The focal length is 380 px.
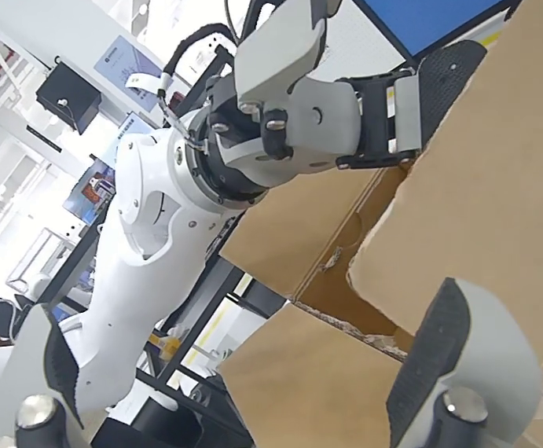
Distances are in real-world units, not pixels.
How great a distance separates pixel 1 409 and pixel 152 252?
26.6 cm

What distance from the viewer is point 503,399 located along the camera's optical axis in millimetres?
73

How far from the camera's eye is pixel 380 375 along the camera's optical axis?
268 mm

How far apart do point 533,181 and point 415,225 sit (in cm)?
7.3

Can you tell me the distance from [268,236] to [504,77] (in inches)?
13.47

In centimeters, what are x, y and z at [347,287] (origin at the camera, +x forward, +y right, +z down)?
(48.5, 9.8, 8.5)

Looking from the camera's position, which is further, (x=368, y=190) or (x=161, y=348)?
(x=161, y=348)

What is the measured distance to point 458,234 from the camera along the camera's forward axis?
0.179 meters

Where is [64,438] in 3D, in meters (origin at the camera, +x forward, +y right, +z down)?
(0.070, -0.041, 0.043)

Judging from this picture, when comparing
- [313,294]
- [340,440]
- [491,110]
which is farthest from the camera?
[313,294]

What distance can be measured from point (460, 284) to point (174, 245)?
0.860 ft

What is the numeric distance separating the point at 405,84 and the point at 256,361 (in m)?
0.309

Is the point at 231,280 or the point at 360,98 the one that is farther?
the point at 231,280

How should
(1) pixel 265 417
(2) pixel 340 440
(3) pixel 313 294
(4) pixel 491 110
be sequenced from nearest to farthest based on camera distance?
(4) pixel 491 110 < (2) pixel 340 440 < (1) pixel 265 417 < (3) pixel 313 294

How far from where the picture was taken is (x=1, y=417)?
7.7 cm

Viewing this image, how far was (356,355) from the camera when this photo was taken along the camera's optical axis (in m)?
0.304

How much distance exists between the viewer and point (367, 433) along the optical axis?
0.235 m

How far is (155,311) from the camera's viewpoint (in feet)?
1.197

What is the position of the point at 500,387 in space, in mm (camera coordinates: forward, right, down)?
(73, 46, 33)

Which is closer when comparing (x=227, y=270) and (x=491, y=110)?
(x=491, y=110)

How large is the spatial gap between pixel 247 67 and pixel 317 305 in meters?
0.368

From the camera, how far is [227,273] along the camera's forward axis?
0.960m

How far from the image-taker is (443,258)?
177 millimetres
